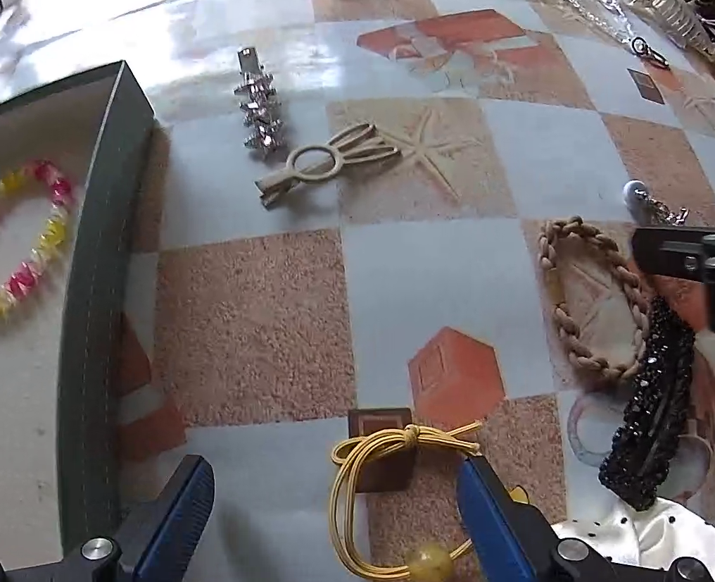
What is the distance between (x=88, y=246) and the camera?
0.376 ft

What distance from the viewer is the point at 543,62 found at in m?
0.191

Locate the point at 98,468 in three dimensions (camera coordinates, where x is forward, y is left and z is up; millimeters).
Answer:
(105, 78, -51)

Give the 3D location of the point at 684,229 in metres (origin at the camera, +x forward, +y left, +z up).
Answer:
(0.121, -0.115, 0.026)

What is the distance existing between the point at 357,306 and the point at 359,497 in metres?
0.059

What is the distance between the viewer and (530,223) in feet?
0.505

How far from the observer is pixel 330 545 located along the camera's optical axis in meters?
0.113

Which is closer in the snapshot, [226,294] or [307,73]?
[226,294]

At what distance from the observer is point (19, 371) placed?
124mm

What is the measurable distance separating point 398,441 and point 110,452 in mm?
92

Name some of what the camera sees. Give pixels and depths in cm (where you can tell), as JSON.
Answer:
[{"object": "white dotted scrunchie", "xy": [638, 544], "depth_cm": 9.0}, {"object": "braided tan bracelet", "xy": [592, 297]}, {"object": "yellow hair tie", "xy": [385, 502]}, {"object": "pink-and-yellow bead bracelet", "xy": [8, 238]}, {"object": "black glitter clip", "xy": [647, 406], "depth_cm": 11.5}, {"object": "shallow dark-walled tray", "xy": [103, 261], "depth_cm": 12.4}]

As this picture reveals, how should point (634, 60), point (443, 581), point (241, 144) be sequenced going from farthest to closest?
point (634, 60) → point (241, 144) → point (443, 581)

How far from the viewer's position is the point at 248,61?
172mm

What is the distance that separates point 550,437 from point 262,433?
0.093m

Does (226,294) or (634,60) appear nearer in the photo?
(226,294)

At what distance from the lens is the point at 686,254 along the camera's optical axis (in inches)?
4.69

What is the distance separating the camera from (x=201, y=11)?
7.95 inches

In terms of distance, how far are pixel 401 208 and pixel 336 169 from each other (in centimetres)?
2.7
